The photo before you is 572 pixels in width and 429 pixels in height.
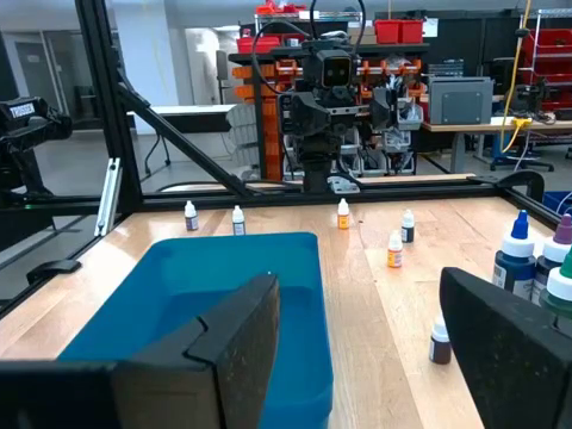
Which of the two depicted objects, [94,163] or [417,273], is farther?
[94,163]

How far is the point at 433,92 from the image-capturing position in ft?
7.037

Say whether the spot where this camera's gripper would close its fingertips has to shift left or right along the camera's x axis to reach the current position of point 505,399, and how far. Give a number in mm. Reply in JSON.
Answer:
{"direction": "right", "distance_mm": 20}

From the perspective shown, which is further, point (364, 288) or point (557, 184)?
point (557, 184)

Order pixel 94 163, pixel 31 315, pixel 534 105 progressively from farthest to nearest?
pixel 94 163, pixel 534 105, pixel 31 315

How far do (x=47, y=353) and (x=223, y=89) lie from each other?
452.8 centimetres

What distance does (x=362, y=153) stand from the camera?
2.354m

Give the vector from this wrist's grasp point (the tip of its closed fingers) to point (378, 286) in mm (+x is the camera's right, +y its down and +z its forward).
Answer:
(91, 69, 346)

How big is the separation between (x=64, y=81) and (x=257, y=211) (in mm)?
4682

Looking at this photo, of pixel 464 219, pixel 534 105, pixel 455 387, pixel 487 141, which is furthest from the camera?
pixel 487 141

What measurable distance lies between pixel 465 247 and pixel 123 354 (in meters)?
0.448

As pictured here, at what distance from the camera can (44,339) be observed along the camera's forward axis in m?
0.417

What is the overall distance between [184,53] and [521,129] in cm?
375.6

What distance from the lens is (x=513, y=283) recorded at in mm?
330

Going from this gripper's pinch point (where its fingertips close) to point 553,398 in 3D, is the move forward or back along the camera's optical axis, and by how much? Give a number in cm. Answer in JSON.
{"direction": "back", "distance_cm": 5.1}

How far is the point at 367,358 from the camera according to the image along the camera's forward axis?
339 mm

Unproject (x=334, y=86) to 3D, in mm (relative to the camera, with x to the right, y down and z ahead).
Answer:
(74, -194, 570)

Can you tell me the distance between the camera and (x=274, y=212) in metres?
0.737

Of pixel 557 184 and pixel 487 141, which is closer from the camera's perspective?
pixel 557 184

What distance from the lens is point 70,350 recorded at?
28.7cm

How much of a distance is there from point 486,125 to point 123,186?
207.2 centimetres

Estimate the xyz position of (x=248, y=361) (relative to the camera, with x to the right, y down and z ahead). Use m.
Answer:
(-0.007, 0.028, 0.073)

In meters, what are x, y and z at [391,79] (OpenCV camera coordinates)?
(0.563, -0.719, 1.969)

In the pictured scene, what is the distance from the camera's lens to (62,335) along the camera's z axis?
0.420 meters

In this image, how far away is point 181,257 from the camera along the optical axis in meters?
0.473

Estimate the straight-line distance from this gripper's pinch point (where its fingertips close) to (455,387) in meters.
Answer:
0.251

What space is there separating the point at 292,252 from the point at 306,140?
0.293 m
